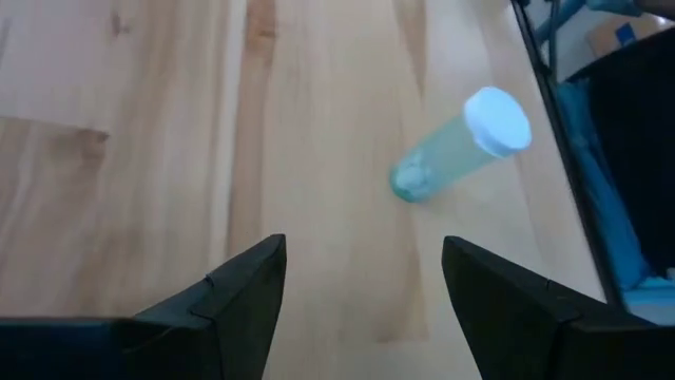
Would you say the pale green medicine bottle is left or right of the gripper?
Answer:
Going by the photo, right.
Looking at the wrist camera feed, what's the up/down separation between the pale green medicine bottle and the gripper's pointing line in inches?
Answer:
1 inch up in the wrist view.
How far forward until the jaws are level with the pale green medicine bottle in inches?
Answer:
2 inches along the approach axis.
